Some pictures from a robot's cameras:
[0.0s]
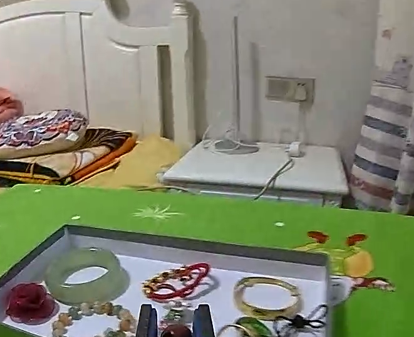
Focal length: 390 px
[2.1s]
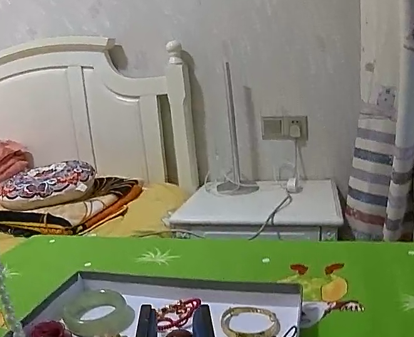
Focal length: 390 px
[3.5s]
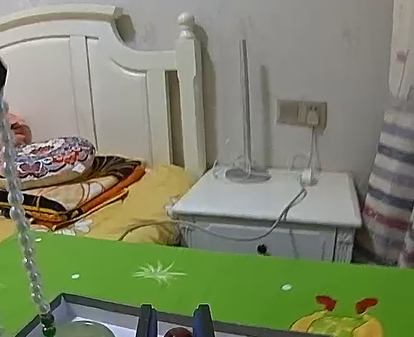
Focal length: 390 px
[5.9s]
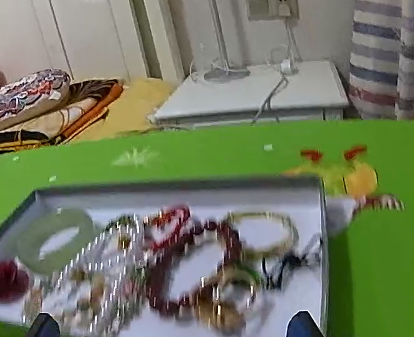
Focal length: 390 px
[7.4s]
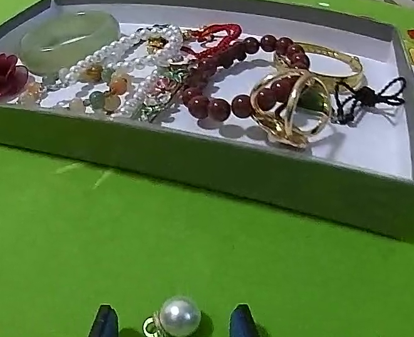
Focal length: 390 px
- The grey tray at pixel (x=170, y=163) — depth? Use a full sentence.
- The distance between the lens and the grey tray at pixel (x=170, y=163) is 16cm.
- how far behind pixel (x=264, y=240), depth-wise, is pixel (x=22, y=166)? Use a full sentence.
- The extra depth of pixel (x=22, y=166) over pixel (x=264, y=240) is 3cm.
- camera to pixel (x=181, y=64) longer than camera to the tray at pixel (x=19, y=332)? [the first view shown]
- Yes.
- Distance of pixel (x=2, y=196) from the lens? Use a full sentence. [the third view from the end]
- The range from the camera to pixel (x=2, y=196) is 110cm.
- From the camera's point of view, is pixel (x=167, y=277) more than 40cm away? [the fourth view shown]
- No.
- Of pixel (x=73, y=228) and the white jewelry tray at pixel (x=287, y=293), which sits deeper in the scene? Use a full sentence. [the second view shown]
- From the camera's viewpoint, the farther of pixel (x=73, y=228) and the white jewelry tray at pixel (x=287, y=293) is pixel (x=73, y=228).
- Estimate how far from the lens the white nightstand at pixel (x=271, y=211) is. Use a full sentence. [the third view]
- The camera sees the white nightstand at pixel (x=271, y=211) at a depth of 103cm.
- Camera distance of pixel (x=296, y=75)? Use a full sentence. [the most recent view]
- Pixel (x=296, y=75) is at a depth of 19cm.
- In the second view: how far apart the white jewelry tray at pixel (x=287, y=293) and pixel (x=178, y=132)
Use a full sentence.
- The segment joining the white jewelry tray at pixel (x=287, y=293) and pixel (x=178, y=132) has a length of 114cm.
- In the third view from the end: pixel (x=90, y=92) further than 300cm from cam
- No.
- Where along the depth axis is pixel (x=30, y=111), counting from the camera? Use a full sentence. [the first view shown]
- The depth of pixel (x=30, y=111) is 159cm.
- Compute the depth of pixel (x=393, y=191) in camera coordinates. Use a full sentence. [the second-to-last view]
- The distance from the camera to pixel (x=393, y=191) is 33cm.
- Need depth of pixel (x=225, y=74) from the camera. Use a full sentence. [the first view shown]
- The camera is separated from pixel (x=225, y=74) by 139cm.
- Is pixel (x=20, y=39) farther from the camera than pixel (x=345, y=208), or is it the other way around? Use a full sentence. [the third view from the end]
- From the camera's viewpoint, the farther of pixel (x=20, y=39) and pixel (x=345, y=208) is pixel (x=20, y=39).
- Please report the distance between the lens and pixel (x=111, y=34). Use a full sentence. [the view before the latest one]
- The camera's distance to pixel (x=111, y=34) comes out to 135cm.
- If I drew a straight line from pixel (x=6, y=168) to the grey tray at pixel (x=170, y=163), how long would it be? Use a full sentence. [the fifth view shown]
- Going straight from pixel (x=6, y=168) to the grey tray at pixel (x=170, y=163) covers 9cm.
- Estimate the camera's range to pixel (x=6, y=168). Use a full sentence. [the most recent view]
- The camera is separated from pixel (x=6, y=168) by 18cm.
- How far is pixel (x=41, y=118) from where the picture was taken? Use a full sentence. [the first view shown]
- Seen from the camera, pixel (x=41, y=118) lies at a depth of 130cm.
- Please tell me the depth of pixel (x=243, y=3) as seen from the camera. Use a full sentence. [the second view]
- In camera coordinates, pixel (x=243, y=3) has a depth of 136cm.
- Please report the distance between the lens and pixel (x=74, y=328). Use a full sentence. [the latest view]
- By my estimate, pixel (x=74, y=328) is 12cm from the camera.
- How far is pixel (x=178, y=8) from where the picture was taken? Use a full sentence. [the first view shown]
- Pixel (x=178, y=8) appears at a camera distance of 130cm.
